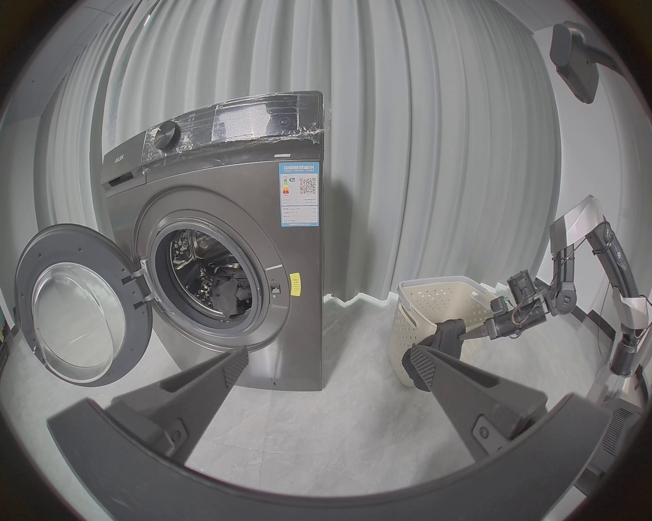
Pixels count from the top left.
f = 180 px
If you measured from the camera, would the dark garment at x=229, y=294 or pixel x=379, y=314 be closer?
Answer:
The dark garment at x=229, y=294
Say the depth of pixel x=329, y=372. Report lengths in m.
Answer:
About 0.636 metres
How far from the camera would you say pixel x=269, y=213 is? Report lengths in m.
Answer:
About 0.299 metres
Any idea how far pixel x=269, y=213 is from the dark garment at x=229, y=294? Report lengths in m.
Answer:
About 0.320 metres
